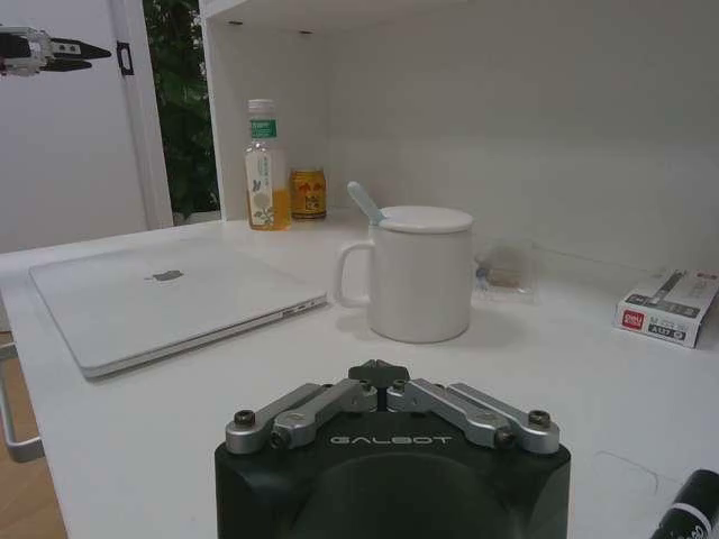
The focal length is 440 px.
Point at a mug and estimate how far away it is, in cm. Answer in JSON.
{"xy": [418, 302], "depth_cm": 34.4}
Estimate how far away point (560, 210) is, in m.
0.573
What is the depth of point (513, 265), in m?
0.494
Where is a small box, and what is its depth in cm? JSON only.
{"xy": [667, 305], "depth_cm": 36.0}
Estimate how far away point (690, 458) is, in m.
0.230
